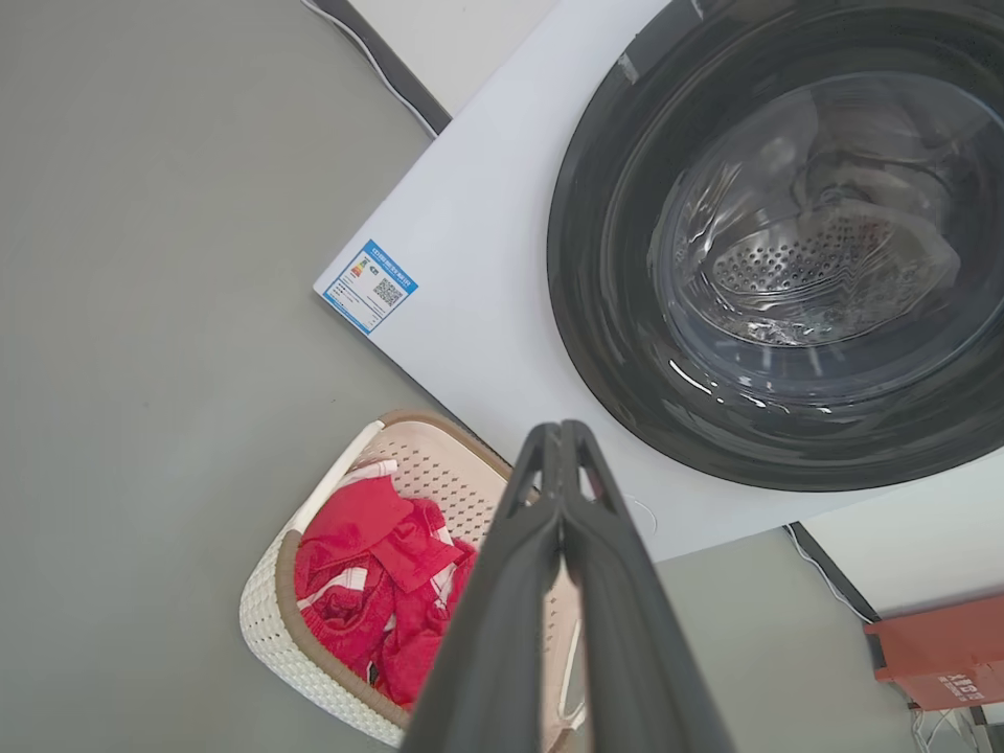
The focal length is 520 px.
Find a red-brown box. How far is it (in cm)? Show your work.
Pixel: (987, 649)
Edge pixels: (976, 599), (992, 702)
Span in pixels = sqrt((992 - 976)**2 + (702 - 599)**2) = 104 px
Real span ~ 32.9 cm
Distance = focal length * real span / span in pixels = 520 * 32.9 / 104 = 164.5 cm
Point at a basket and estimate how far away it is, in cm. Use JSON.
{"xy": [317, 649], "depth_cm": 34.9}
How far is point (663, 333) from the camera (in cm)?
53.7
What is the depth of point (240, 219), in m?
0.63
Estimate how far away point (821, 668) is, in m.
1.32
